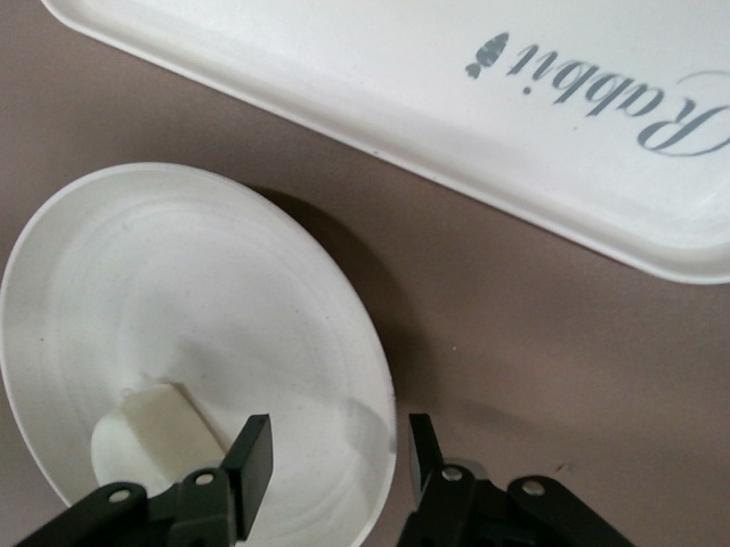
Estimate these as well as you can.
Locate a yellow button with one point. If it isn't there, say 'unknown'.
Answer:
unknown
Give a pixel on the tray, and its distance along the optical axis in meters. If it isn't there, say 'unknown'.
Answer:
(x=456, y=103), 0.157 m
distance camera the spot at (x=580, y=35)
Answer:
Approx. 0.142 m
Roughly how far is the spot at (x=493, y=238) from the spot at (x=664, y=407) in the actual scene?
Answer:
Approx. 0.088 m
